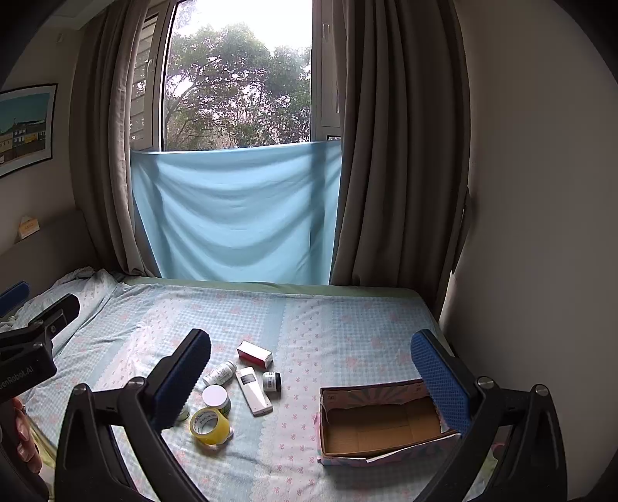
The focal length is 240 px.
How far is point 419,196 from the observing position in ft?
2.947

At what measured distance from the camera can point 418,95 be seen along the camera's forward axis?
0.684 metres

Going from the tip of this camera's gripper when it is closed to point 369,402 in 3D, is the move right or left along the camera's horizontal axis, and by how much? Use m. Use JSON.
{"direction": "right", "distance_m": 0.154}

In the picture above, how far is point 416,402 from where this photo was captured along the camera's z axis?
1.714 feet

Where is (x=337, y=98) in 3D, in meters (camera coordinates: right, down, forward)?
(0.122, -0.709, 0.831)

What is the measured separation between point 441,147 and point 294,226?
2.610 ft

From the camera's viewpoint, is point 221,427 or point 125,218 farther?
point 125,218

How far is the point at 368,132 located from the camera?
2.566 ft

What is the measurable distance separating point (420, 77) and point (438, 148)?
0.313 metres

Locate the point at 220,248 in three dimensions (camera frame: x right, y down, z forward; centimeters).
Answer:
(-49.7, -8.3, 126.0)

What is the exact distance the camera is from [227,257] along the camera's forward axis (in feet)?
4.201

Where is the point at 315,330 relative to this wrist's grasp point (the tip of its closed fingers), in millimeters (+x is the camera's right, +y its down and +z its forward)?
(22, 198, 684)

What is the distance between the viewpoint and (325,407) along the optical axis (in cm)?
45.9

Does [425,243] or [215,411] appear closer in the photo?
[215,411]

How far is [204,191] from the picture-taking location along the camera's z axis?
1122 millimetres

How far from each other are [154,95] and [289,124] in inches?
33.61

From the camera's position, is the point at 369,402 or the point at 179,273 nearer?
the point at 369,402

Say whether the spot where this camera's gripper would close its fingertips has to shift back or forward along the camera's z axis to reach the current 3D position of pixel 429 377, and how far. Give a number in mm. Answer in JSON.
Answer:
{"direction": "back", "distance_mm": 36}

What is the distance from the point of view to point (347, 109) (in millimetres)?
761

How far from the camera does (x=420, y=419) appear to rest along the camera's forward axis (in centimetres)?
47.1

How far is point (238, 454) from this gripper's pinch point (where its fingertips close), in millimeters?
527

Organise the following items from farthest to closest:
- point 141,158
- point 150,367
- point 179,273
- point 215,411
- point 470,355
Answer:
1. point 179,273
2. point 141,158
3. point 470,355
4. point 150,367
5. point 215,411

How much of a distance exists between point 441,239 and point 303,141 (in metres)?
0.786

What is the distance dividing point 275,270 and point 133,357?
2.835 ft

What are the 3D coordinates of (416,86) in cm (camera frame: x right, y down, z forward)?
(42.1, -69.6, 66.5)

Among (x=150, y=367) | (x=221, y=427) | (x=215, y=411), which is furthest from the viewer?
(x=150, y=367)

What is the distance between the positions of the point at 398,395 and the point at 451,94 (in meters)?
1.076
